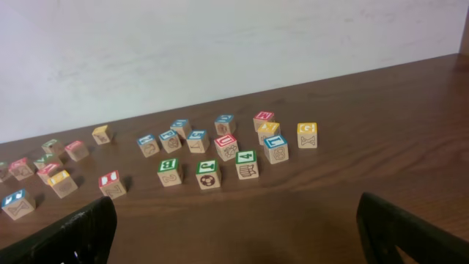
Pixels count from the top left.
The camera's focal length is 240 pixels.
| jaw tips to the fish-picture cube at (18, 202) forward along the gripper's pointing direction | 21.5 centimeters. |
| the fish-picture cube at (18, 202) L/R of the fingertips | Left. |
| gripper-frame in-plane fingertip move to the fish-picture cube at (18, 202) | Left 33.6 centimeters, down 18.4 centimeters. |
